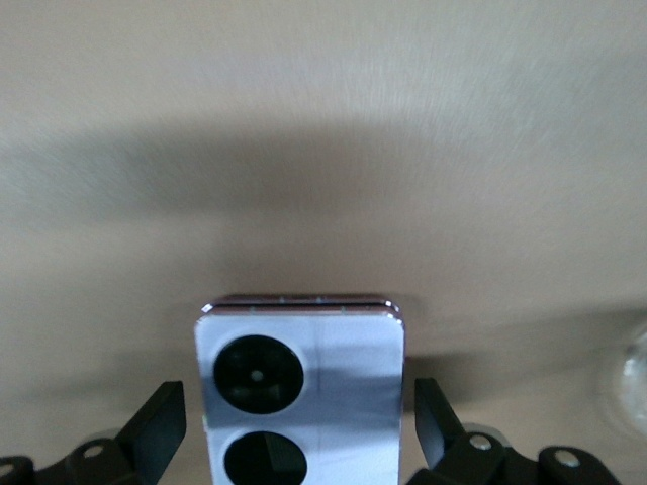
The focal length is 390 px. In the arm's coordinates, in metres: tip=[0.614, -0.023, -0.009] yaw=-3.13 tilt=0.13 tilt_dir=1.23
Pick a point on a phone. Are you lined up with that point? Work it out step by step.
Phone: pixel (301, 369)
Going straight down, the gripper lands at: (300, 386)
Offset right in the picture ≈ 0.003 m
Offset up in the picture ≈ 0.018 m
Picture right, in the arm's axes = (cos(yaw), sin(yaw)) = (cos(-3.13), sin(-3.13)) = (-1.000, -0.012)
Picture up, in the arm's axes = (-sin(yaw), cos(yaw)) = (0.012, -1.000)
Move = offset right × picture right + offset up × picture up = 0.003 × (-1.000, -0.012) + 0.018 × (0.012, -1.000) = (-0.003, -0.018) m
Target = tip + move = (0.614, -0.023) + (-0.003, -0.018) = (0.611, -0.041) m
Distance to move = √((-0.003)² + (-0.018)²) = 0.018 m
Lined up (within 0.02 m)? 0.018 < 0.02, so yes
